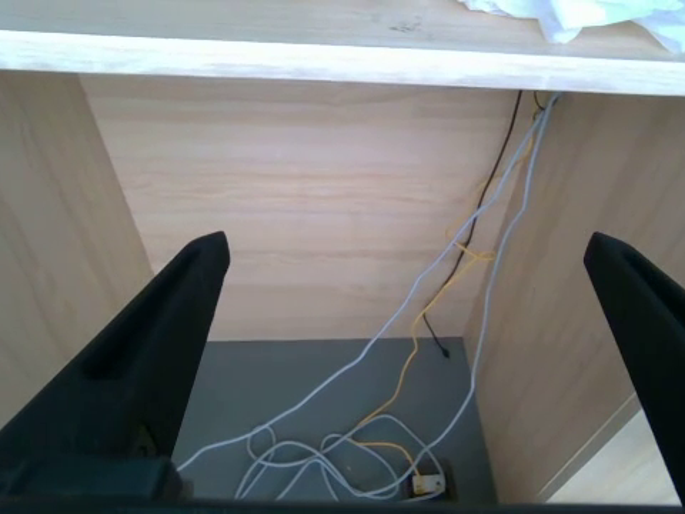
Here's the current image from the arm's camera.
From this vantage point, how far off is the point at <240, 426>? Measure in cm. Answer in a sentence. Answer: The point at <240, 426> appears at a camera distance of 112.9 cm.
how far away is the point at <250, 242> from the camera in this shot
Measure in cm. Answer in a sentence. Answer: From where the picture was taken, the point at <250, 242> is about 104.0 cm away.
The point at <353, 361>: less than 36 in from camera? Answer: No.
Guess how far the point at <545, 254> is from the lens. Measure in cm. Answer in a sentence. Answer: Along the camera's viewing axis, the point at <545, 254> is 80.2 cm out.
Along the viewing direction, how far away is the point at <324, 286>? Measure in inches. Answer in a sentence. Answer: From the lens, the point at <324, 286> is about 44.9 in away.
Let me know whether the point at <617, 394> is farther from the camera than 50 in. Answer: No.
